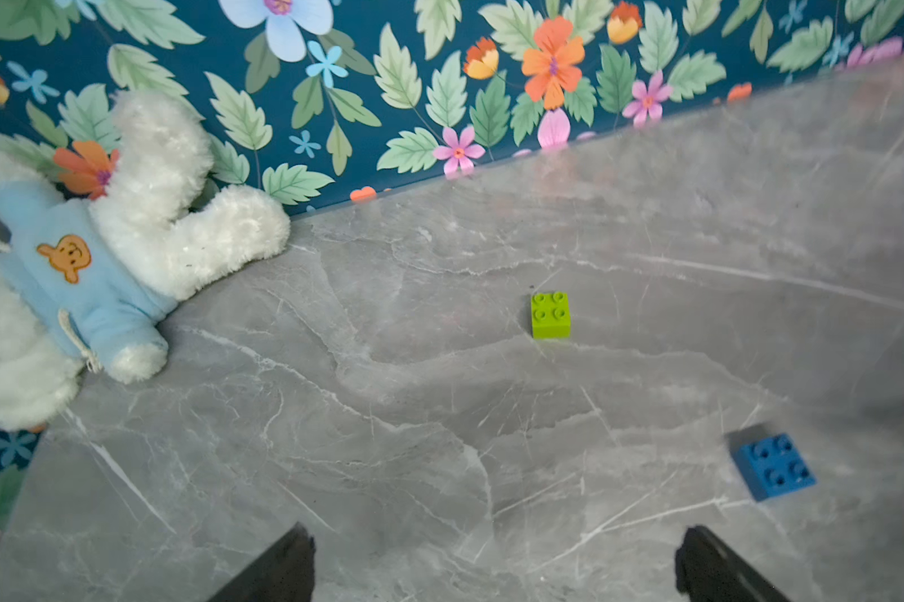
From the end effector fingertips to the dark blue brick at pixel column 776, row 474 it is 223 mm.
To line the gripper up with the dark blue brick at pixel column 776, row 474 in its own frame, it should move 170 mm right and 93 mm down.
